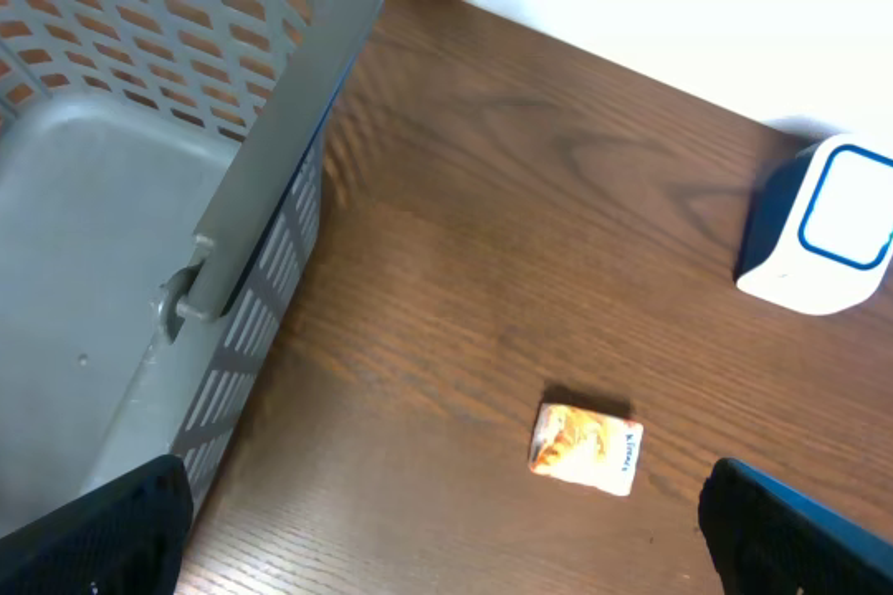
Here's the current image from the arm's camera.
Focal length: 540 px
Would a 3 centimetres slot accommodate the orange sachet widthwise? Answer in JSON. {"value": false}
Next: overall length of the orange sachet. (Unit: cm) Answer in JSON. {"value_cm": 7.7}
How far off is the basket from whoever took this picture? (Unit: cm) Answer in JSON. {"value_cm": 38.7}
